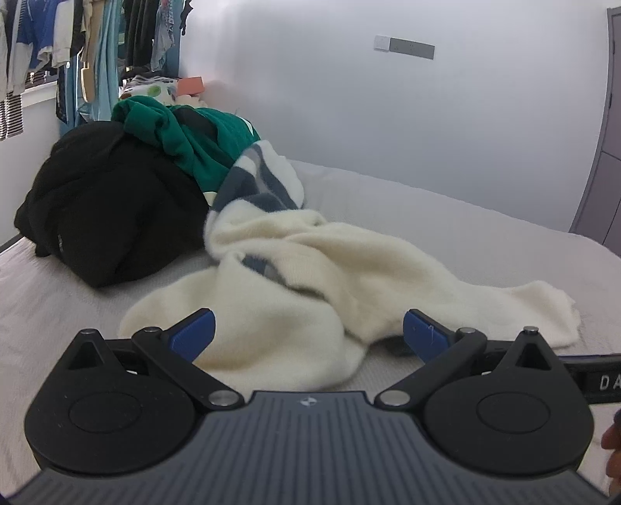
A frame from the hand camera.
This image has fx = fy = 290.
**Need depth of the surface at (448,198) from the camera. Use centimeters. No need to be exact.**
74 cm

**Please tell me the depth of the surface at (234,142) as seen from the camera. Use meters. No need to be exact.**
0.45 m

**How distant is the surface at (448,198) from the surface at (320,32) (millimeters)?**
1214 mm

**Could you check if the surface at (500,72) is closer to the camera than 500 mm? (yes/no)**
No

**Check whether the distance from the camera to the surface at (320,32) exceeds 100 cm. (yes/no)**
Yes

